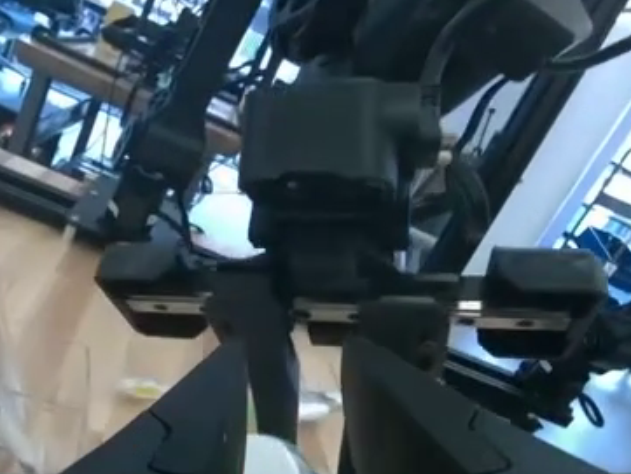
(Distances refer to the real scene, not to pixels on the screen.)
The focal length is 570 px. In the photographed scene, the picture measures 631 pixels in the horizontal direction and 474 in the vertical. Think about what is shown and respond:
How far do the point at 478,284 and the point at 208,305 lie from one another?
102 mm

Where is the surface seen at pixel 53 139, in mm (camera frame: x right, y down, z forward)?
(-1181, -442, 2438)

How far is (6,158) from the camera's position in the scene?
70.1cm

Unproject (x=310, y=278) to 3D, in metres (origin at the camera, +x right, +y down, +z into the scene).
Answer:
(-0.003, 0.016, 0.221)

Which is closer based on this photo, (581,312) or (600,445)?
(581,312)

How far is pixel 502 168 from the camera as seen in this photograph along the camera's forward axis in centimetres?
67.4

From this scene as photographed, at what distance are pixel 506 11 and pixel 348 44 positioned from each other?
87 millimetres

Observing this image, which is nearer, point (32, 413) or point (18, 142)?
point (32, 413)

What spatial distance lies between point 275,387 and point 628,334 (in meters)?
0.69

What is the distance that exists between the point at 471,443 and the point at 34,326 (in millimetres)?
435

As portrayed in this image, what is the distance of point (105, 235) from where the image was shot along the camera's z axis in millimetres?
606

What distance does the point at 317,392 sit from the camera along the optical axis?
0.55 meters

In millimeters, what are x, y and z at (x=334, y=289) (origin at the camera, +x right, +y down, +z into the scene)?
(7, 20, 221)

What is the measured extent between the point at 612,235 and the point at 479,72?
5.08m

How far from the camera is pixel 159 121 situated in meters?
0.57

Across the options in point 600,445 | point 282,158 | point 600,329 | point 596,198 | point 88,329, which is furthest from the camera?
point 596,198

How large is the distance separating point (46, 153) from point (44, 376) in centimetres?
229.2

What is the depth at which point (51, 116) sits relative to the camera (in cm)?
211.8

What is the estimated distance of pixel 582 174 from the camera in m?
4.45

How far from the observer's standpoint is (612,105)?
14.293 feet

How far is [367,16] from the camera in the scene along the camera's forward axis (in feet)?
0.85

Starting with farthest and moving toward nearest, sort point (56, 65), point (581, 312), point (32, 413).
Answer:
point (56, 65)
point (32, 413)
point (581, 312)

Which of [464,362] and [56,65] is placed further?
[56,65]
